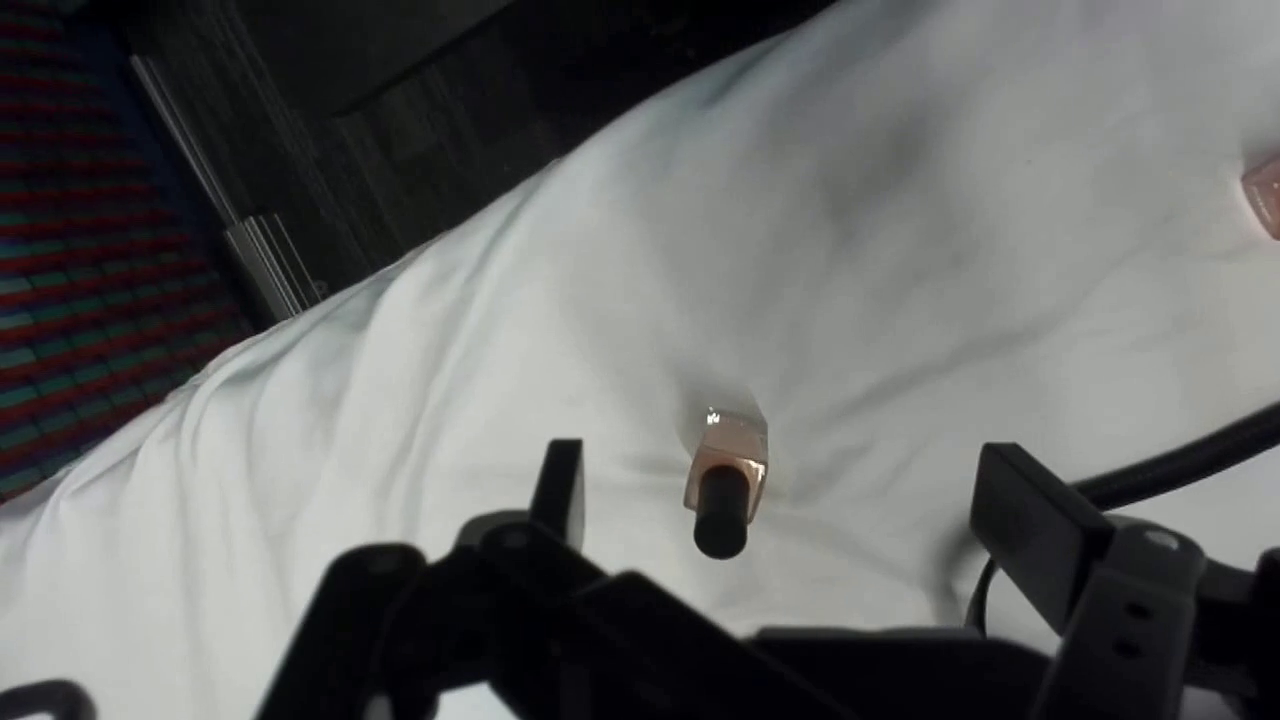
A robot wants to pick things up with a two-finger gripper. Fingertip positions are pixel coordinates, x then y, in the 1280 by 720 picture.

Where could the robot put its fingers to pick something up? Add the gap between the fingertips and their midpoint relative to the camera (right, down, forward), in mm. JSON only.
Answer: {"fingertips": [[660, 468], [789, 502]], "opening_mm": 48, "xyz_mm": [29, 44, 267]}

